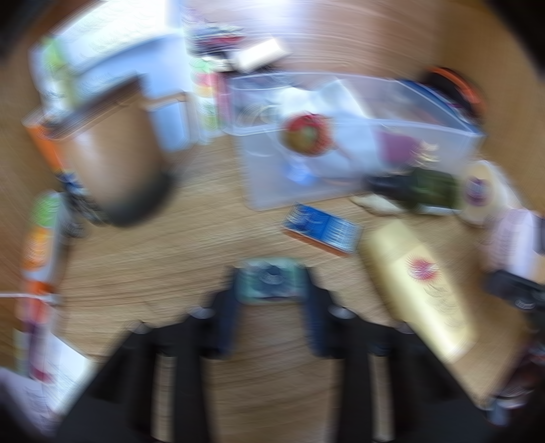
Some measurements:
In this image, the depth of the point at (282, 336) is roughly 0.106 m.
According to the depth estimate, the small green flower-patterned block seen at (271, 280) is 0.115 m from the camera.
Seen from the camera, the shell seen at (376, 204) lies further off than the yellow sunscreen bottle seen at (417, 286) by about 0.059 m.
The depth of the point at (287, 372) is 0.092 m.
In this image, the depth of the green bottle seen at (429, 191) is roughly 0.135 m.
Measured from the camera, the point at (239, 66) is 0.223 m away.
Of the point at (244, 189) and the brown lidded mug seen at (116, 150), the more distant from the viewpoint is the point at (244, 189).
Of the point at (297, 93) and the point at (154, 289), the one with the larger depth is the point at (297, 93).
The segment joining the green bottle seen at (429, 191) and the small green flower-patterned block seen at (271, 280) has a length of 0.143 m.
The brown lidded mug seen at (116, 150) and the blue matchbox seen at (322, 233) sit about 0.157 m from each other.
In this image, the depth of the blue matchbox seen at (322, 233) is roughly 0.143 m.
